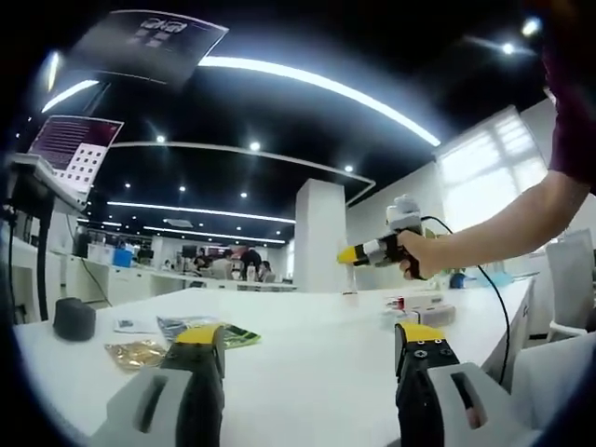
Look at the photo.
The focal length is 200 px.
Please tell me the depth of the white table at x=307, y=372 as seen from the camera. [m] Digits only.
0.140
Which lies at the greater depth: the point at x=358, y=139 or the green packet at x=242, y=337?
point at x=358, y=139
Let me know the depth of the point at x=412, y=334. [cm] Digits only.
8.5
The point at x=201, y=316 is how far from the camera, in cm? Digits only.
30.0
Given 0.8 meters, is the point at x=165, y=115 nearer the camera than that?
no
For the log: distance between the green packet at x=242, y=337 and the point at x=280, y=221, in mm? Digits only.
4800
